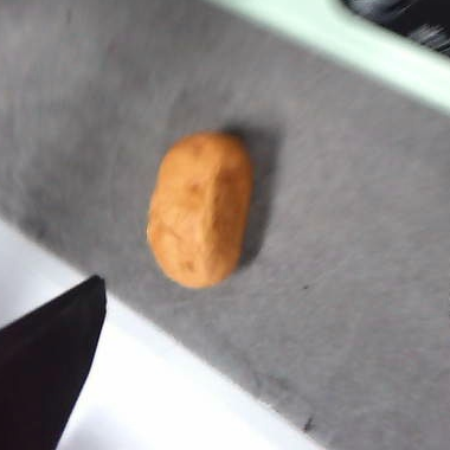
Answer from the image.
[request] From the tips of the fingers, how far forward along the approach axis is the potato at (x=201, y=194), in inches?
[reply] 6.4 inches
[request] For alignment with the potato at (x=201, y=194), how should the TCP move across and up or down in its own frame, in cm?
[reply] 4.3 centimetres left, 5.0 centimetres down
